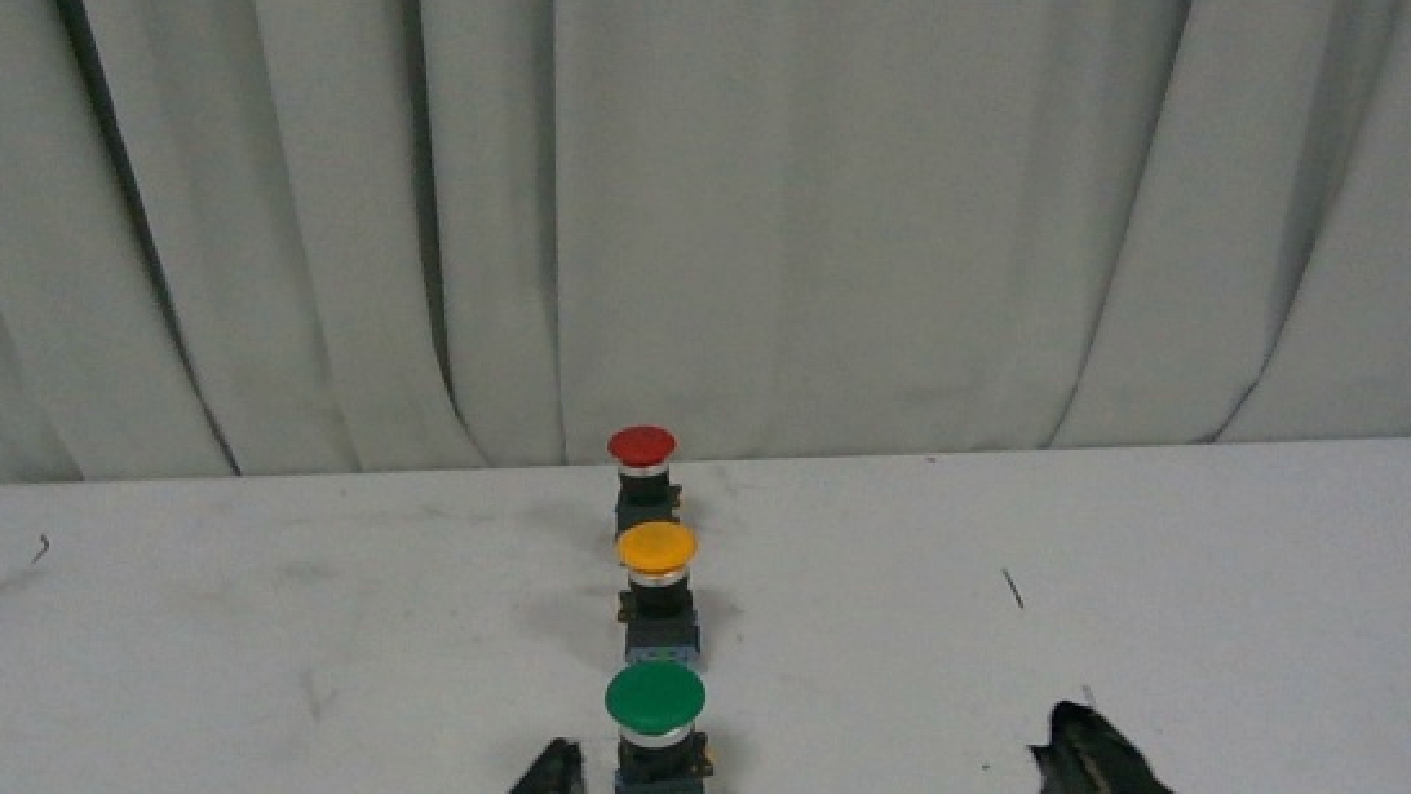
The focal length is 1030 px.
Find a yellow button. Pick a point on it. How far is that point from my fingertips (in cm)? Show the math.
Where the fingertips would meet: at (767, 751), depth ≈ 10.0 cm
Yellow button: at (660, 547), depth ≈ 47.7 cm
Ahead = object depth - fingertip depth = 47.7 - 10.0 = 37.7 cm
Right of the fingertips ≈ -2.0 cm
Down from the fingertips ≈ -1.0 cm
Distance = sqrt(ahead^2 + right^2 + down^2) = sqrt(37.7^2 + (-2.0)^2 + (-1.0)^2) = 37.8 cm
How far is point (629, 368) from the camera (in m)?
0.653
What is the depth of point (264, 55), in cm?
54.7
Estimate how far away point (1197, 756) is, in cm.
45.5
